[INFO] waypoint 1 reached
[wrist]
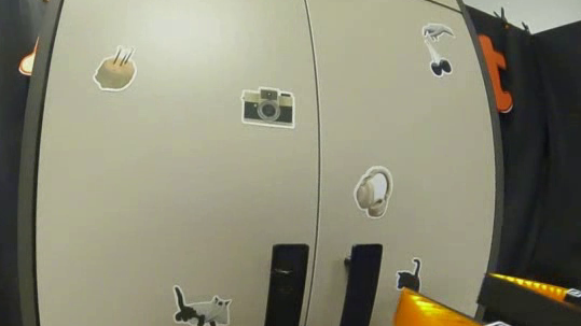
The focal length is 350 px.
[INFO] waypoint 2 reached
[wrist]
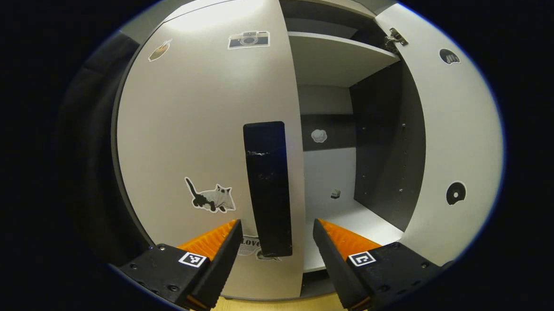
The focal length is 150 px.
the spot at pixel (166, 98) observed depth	12 centimetres
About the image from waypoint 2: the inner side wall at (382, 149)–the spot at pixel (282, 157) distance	33 centimetres
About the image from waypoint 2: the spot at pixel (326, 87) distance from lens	40 centimetres
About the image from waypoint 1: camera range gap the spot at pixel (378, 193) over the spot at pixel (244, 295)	5 centimetres
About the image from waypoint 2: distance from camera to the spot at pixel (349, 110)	42 centimetres
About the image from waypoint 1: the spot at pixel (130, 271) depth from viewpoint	24 centimetres
